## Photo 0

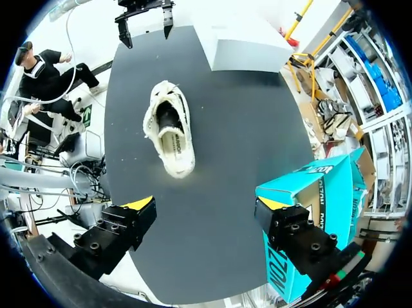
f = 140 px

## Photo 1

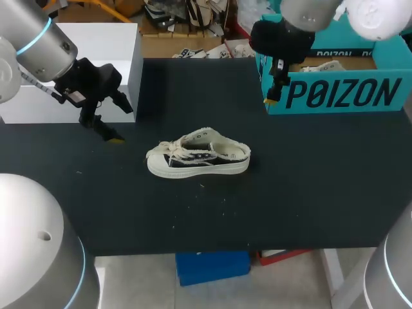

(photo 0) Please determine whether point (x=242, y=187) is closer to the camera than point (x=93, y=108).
Yes
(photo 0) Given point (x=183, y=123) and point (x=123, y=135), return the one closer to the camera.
point (x=183, y=123)
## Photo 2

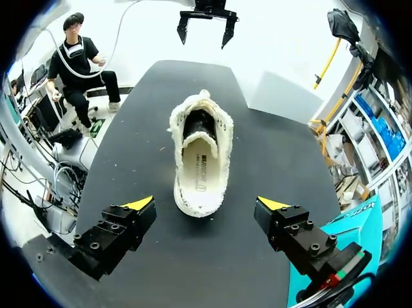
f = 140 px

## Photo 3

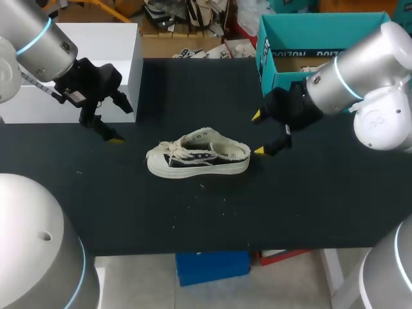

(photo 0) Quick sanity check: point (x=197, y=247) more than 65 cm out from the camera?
No
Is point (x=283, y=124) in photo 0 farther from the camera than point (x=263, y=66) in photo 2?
Yes
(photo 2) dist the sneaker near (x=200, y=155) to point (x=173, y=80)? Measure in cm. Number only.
34.2
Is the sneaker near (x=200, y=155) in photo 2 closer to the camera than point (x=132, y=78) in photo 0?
Yes
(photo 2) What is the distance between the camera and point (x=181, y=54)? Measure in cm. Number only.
121.4
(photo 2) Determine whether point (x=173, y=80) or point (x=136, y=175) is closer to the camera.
point (x=136, y=175)
